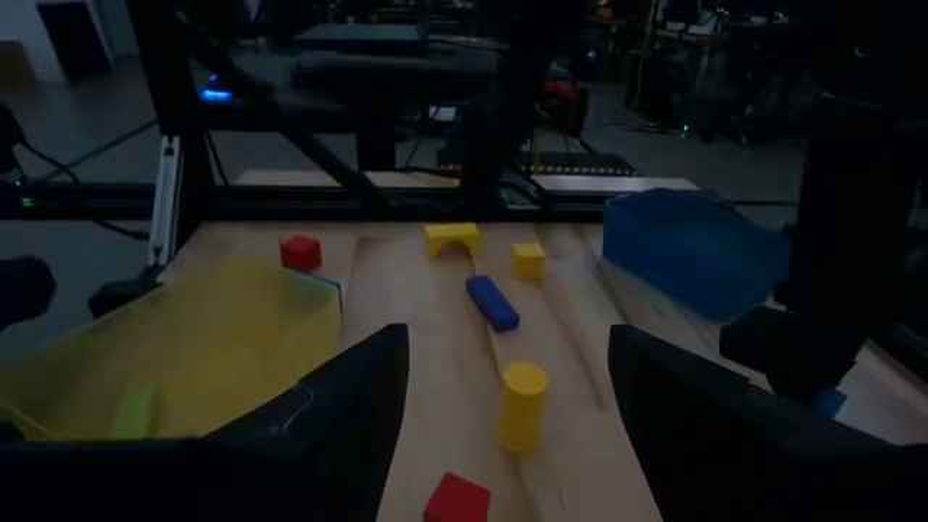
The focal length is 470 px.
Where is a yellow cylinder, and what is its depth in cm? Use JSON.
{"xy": [524, 377], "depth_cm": 31.2}
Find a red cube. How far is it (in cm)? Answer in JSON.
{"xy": [300, 248], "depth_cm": 49.6}
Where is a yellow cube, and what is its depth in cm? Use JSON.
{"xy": [527, 251], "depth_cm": 52.4}
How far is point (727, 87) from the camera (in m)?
4.282
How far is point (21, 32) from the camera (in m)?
3.744
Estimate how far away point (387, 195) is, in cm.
63.7
